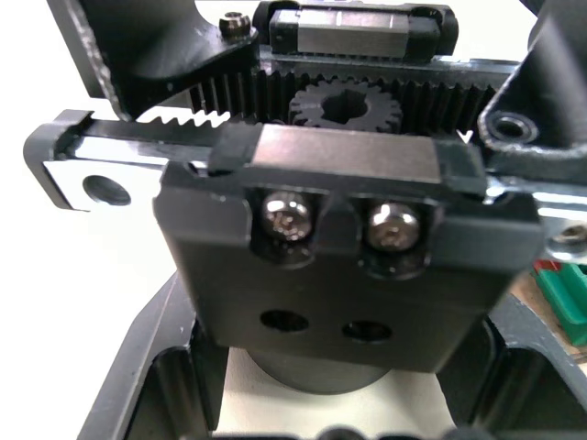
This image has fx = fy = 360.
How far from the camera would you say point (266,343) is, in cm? Somewhere near 6.1 cm.
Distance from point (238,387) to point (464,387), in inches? About 1.9 in apart.
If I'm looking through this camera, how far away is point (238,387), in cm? Around 8.1 cm.
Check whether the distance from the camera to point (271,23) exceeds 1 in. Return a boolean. true
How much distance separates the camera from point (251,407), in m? Maybe 0.078 m.
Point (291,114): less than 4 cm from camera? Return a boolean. false
